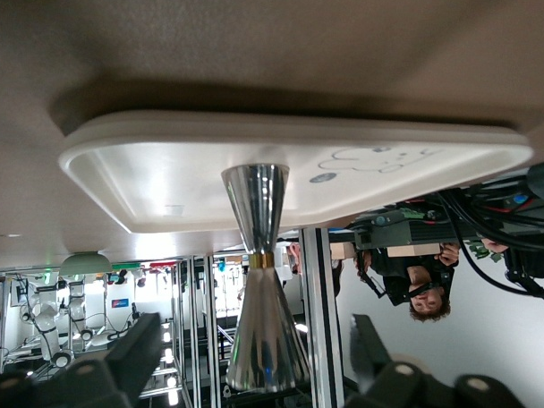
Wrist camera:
- the steel hourglass-shaped measure at (x=258, y=282) z-depth: 19.5cm
- straight-line distance pixel (x=230, y=91) to the steel hourglass-shaped measure at (x=258, y=282): 11.5cm
- pixel (x=268, y=386) distance from lens: 17.3cm
